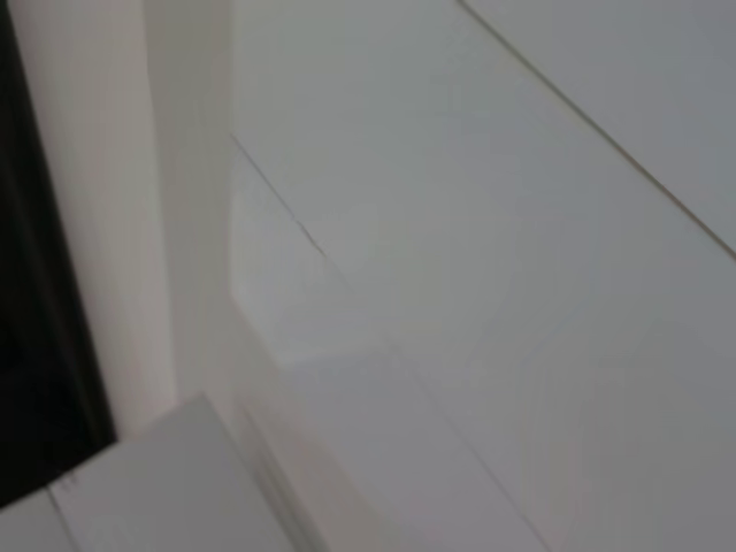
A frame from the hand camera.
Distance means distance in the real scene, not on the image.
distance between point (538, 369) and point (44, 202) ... 2.167 meters
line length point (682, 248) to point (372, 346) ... 0.386 meters
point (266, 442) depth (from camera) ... 1.153 meters
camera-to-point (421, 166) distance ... 0.533 meters
